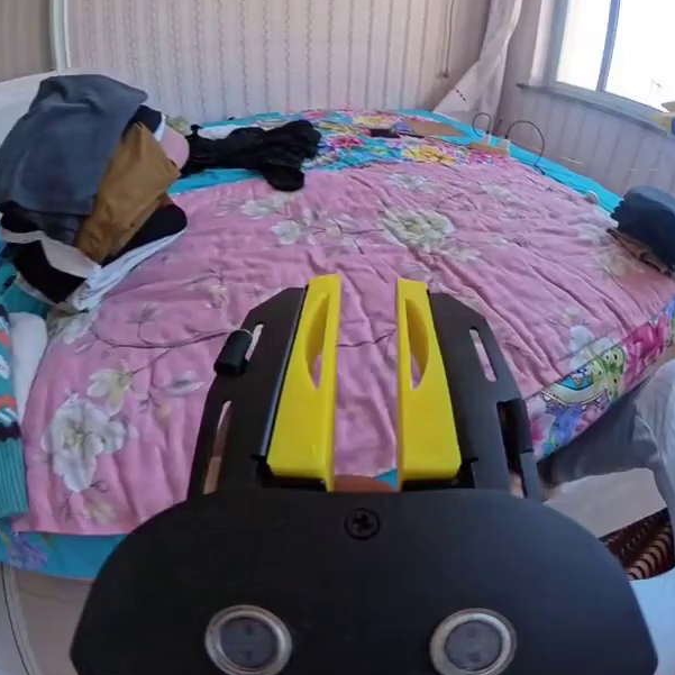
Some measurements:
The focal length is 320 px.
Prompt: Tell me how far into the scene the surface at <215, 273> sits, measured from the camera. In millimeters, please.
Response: 523 mm

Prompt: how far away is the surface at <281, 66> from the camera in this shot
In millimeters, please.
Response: 1410 mm

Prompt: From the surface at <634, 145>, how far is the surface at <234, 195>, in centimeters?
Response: 191.7 cm

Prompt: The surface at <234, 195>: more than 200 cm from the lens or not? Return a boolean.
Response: False

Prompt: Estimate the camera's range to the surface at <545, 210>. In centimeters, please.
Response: 72.0 cm

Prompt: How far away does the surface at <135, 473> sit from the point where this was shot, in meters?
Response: 0.300 m

